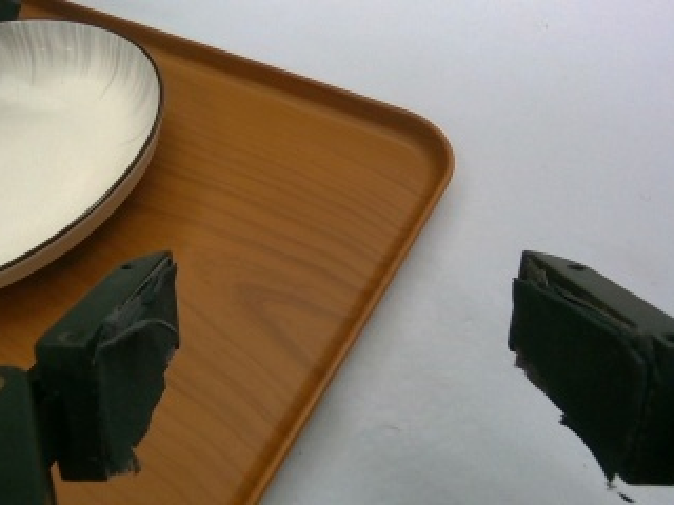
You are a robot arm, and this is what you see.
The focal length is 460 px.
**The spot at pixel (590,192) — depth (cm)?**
21.8 centimetres

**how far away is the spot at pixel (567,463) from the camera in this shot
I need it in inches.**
5.9 inches

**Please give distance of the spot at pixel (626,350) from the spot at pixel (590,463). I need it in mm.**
106 millimetres

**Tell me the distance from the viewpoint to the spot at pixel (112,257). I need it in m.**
0.189 metres

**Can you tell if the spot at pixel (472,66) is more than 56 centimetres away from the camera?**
No

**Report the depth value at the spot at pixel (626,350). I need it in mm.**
68 millimetres

